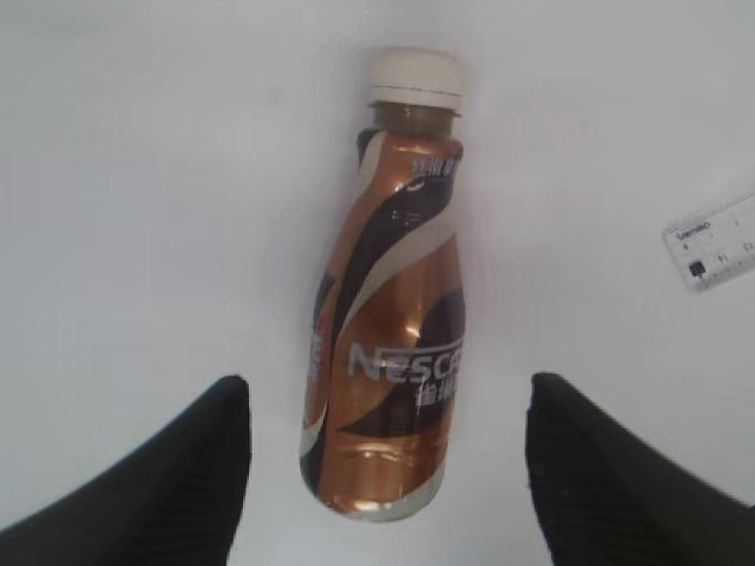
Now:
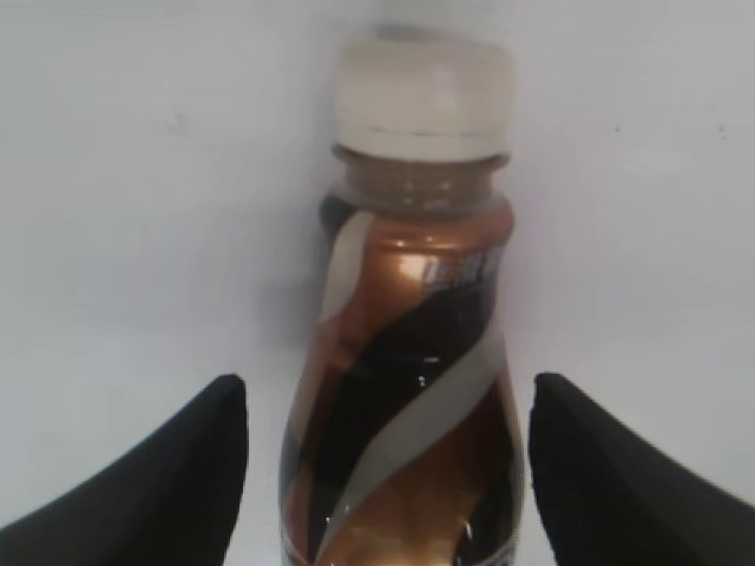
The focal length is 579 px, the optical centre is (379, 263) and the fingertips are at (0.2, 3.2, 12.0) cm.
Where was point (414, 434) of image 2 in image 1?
[403, 256]
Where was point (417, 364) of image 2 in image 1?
[406, 217]
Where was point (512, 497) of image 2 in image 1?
[458, 313]
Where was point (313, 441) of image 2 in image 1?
[343, 265]
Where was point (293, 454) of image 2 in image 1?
[328, 280]
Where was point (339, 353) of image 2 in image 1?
[362, 214]
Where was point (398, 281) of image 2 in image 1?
[398, 170]
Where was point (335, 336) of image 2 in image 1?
[361, 206]
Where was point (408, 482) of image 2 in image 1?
[397, 285]
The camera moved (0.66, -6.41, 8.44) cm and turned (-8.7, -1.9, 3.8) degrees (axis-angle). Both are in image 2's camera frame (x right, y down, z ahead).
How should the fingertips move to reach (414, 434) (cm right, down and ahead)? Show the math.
Same point in image 1: (403, 256)
Lens distortion: small
Corrected for the turn = (403, 256) rotated by (8.7, 1.9, -3.8) degrees = (419, 165)
Parallax in y = 165 − 434 = -269 px
Pixels from centre = 165 − 263 = -98 px
Depth = (focal length × move down − pixels from centre × move ahead) ÷ parallax = (579 × (-6.41) − (-98) × 8.44) ÷ (-269) = (-3711.39 − (-827.12)) ÷ (-269) = -2884.27 ÷ (-269) = 10.7 cm
Right of the camera = (x − centre x) × depth ÷ focal length = (414 − 379) × 10.7 ÷ 579 = 0.6 cm
Down from the camera = (y − centre y) × depth ÷ focal length = (434 − 263) × 10.7 ÷ 579 = 3.2 cm
Offset = (right, down, depth) − fingertips = (0.6, 3.2, 10.7) − (0.2, 3.2, 12.0) = (0.4, 0.0, -1.3) cm
Between the fingers? yes
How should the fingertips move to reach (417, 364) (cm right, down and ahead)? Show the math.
Same point in image 1: (406, 217)
Lens distortion: small
Corrected for the turn = (406, 217) rotated by (8.7, 1.9, -3.8) degrees = (420, 124)
Parallax in y = 124 − 364 = -240 px
Pixels from centre = 124 − 263 = -139 px
Depth = (focal length × move down − pixels from centre × move ahead) ÷ parallax = (579 × (-6.41) − (-139) × 8.44) ÷ (-240) = (-3711.39 − (-1173.16)) ÷ (-240) = -2538.23 ÷ (-240) = 10.6 cm
Right of the camera = (x − centre x) × depth ÷ focal length = (417 − 379) × 10.6 ÷ 579 = 0.7 cm
Down from the camera = (y − centre y) × depth ÷ focal length = (364 − 263) × 10.6 ÷ 579 = 1.8 cm
Offset = (right, down, depth) − fingertips = (0.7, 1.8, 10.6) − (0.2, 3.2, 12.0) = (0.5, -1.4, -1.4) cm
Between the fingers? maybe
